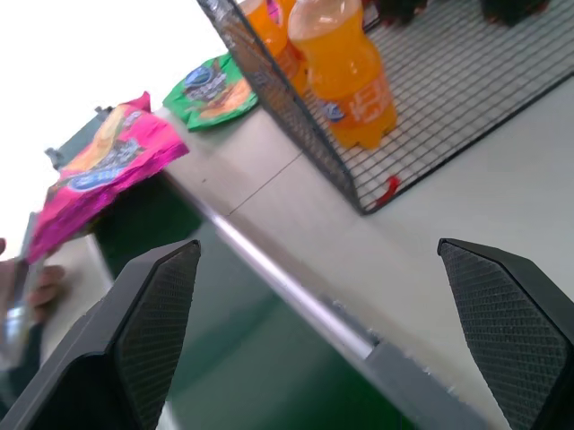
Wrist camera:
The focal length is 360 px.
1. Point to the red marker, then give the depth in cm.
Red marker not found
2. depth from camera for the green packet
Around 53.9 cm
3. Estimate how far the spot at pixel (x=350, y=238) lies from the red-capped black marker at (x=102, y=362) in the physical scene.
No red-capped black marker visible
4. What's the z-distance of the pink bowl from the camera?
No pink bowl visible
